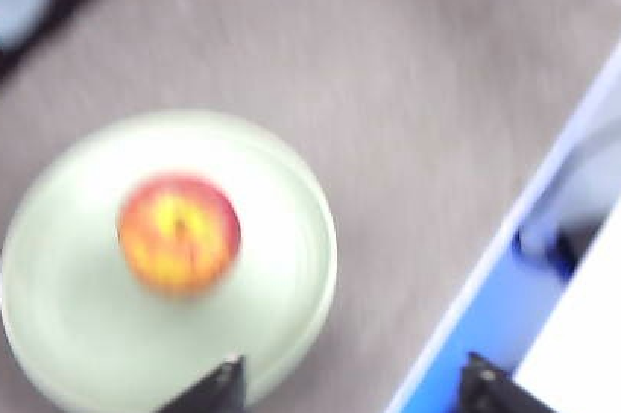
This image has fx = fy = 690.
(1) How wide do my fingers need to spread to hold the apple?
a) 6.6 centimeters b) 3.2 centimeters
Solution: a
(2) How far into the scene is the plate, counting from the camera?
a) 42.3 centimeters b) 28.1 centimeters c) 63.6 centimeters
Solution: a
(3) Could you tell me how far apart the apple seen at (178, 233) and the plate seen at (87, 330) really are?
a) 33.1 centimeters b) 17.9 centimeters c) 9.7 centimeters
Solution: c
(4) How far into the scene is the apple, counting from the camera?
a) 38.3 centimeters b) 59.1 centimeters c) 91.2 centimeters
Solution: a
